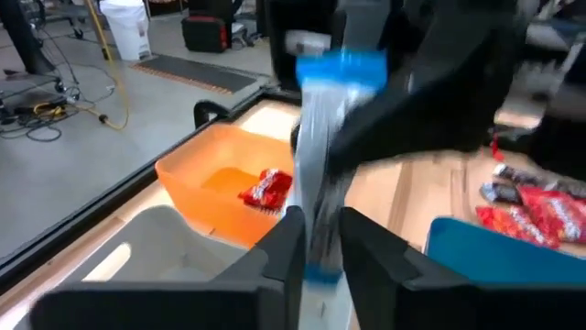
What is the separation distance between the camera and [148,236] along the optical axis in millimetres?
266

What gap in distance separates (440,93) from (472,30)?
0.077 feet

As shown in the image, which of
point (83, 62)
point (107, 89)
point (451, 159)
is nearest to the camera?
point (451, 159)

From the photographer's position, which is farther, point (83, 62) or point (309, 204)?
point (83, 62)

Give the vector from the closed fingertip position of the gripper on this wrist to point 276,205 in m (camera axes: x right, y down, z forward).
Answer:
(-0.032, 0.025, 0.236)

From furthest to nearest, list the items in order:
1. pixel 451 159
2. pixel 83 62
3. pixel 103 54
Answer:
pixel 103 54 → pixel 83 62 → pixel 451 159

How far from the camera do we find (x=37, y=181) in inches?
68.08

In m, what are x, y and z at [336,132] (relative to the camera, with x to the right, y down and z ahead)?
(0.013, -0.011, 0.093)

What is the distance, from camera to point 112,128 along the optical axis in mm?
2249

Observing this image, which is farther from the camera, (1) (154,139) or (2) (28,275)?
(1) (154,139)

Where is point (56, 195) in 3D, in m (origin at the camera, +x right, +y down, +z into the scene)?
(-1.340, 0.156, 1.642)

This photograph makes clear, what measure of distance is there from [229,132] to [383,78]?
0.342m

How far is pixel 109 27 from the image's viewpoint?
11.660 feet

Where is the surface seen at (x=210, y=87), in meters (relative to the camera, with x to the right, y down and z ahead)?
(-0.857, -0.804, 2.970)

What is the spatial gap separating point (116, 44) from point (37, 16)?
794 mm

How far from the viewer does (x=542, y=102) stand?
0.113 m

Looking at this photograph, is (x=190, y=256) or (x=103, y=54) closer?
(x=190, y=256)

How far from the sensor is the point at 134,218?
0.827 feet

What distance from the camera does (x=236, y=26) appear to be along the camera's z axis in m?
4.442

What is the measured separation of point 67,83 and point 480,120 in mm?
3590

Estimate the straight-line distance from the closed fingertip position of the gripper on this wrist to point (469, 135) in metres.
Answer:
0.071

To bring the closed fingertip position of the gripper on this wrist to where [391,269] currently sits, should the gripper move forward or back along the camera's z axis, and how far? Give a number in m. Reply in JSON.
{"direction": "back", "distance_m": 0.047}

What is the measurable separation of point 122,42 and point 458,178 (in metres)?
3.987

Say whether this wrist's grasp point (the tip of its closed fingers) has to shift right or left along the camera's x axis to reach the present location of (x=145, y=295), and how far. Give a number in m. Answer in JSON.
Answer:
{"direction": "left", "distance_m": 0.028}

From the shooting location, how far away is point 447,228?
0.283 meters

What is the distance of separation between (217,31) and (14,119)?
2271 mm

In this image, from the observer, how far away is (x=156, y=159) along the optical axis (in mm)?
427
